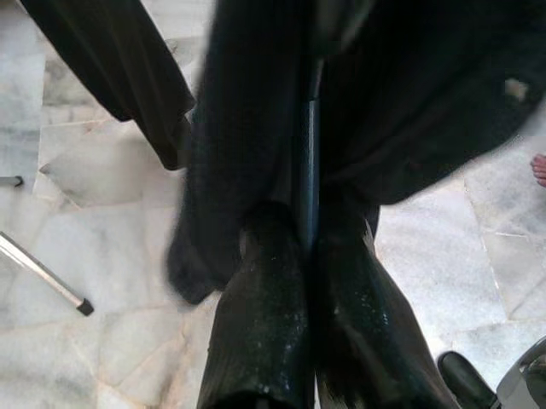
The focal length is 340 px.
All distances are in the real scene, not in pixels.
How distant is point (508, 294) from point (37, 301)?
105.8 cm

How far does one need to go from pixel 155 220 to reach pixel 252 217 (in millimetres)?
834

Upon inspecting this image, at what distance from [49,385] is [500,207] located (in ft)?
3.61

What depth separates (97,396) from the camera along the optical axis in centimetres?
70.4

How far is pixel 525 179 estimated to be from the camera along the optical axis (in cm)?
87.8

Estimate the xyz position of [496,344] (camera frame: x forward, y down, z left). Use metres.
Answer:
(0.705, 0.284, -0.458)

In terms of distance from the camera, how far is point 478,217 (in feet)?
2.75

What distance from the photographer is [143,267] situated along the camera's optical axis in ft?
2.68

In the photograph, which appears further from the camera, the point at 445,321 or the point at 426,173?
the point at 445,321

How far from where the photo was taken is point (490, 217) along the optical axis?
83.6cm

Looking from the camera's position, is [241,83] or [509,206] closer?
[241,83]

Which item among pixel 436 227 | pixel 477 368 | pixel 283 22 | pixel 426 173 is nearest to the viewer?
pixel 283 22

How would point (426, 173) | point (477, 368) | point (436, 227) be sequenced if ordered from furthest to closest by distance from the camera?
point (436, 227) > point (477, 368) > point (426, 173)

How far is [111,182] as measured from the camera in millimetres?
921

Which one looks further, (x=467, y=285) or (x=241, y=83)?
(x=467, y=285)

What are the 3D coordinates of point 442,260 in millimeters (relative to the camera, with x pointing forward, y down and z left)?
(793, 124, -390)

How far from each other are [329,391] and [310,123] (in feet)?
0.18

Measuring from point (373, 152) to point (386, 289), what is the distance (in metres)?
0.04

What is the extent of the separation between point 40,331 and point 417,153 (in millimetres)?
918

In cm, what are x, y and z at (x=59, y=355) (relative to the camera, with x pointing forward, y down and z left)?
(73.9, 32.1, 46.2)

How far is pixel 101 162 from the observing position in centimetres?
95.1

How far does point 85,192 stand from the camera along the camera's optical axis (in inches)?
35.83

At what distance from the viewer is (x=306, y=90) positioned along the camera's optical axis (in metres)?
0.08
